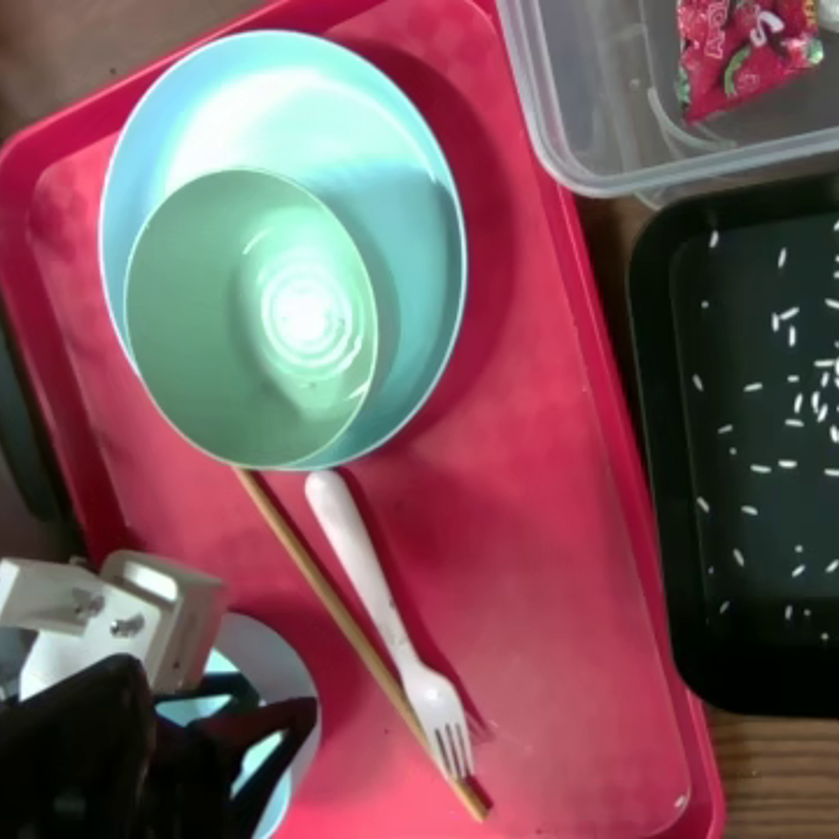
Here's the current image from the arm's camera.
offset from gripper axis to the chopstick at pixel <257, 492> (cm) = left by 12.6, then down by 11.5
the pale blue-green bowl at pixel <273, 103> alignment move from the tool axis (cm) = left by 10.5, then up by 6.0
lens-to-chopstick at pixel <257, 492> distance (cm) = 36.9
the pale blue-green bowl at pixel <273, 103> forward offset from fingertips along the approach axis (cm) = 28.0
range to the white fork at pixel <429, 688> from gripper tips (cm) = 28.2
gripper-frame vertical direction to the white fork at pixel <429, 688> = down
